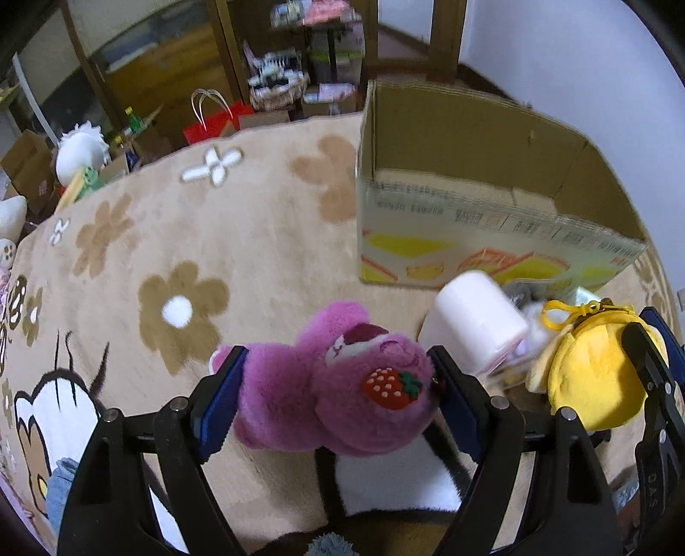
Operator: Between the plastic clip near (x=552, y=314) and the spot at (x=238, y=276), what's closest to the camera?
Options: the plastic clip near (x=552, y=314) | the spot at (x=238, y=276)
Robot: the plastic clip near (x=552, y=314)
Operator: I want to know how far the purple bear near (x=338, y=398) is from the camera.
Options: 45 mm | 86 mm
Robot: 86 mm
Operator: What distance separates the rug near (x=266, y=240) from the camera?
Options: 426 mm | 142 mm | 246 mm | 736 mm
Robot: 246 mm
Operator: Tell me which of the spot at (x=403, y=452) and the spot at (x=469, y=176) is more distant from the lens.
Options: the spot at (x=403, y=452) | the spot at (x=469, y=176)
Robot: the spot at (x=469, y=176)
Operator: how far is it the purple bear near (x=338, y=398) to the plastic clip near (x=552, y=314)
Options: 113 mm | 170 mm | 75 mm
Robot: 170 mm
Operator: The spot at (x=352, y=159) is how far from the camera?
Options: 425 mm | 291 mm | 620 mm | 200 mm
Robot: 291 mm
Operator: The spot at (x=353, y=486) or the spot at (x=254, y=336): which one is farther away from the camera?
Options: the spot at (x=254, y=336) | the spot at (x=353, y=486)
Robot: the spot at (x=254, y=336)
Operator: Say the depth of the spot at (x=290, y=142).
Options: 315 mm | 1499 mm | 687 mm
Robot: 315 mm
